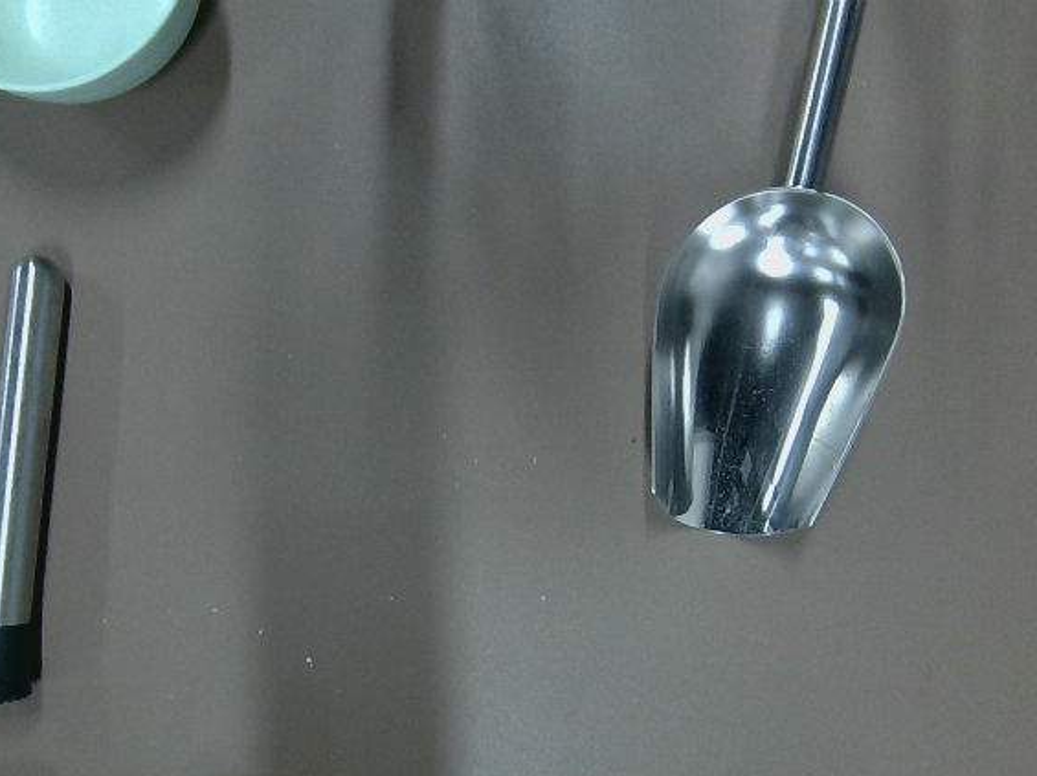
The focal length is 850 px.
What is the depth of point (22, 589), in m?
0.40
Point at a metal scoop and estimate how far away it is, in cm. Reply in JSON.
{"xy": [782, 292], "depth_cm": 35.0}
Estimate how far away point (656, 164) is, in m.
0.39
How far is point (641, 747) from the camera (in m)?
0.38
